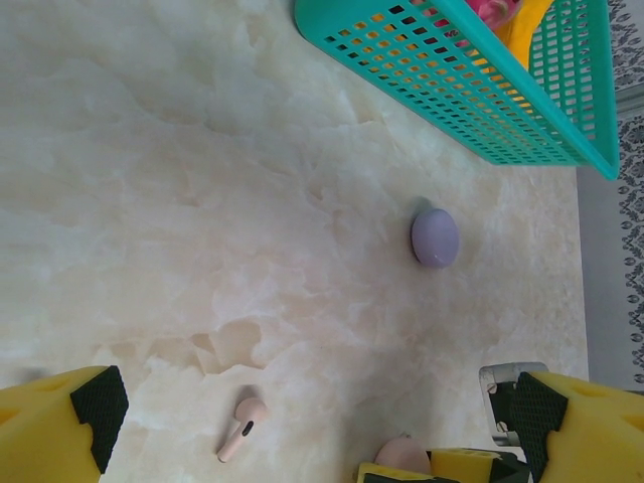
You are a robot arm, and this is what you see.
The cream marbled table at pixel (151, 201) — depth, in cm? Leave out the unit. 18.8
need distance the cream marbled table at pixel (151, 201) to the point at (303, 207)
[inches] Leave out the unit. 3.7
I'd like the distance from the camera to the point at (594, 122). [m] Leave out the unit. 0.383
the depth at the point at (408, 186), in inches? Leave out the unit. 12.8
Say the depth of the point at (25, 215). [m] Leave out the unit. 0.155
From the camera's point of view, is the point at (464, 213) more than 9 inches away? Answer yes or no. Yes
